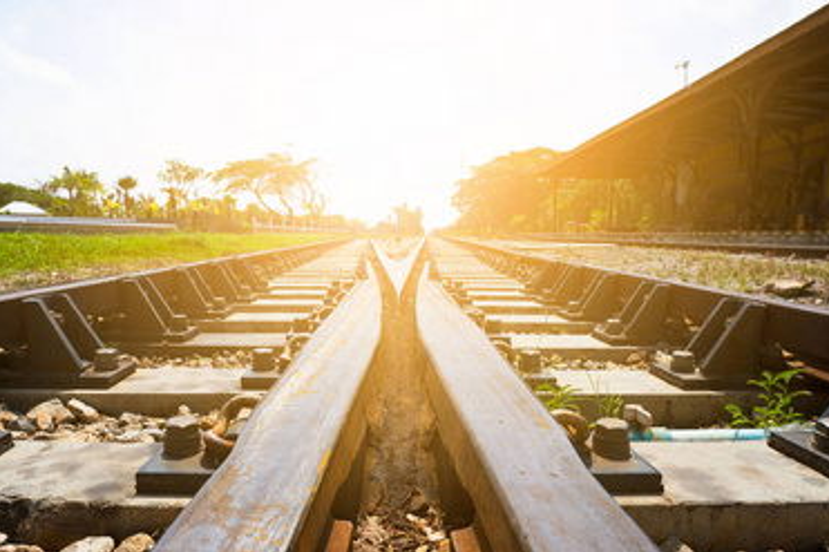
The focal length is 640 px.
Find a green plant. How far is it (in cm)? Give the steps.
Position in the image: (769, 403)
Edges: (734, 425), (801, 372)
Apparent size = sqrt((801 - 734)**2 + (425 - 372)**2) = 85 px
Real size ~ 11.4 cm
Depth = focal length * real size / apparent size = 640 * 11.4 / 85 = 85.8 cm
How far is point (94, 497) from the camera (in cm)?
62.5
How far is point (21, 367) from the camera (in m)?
0.905
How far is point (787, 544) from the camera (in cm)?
62.3
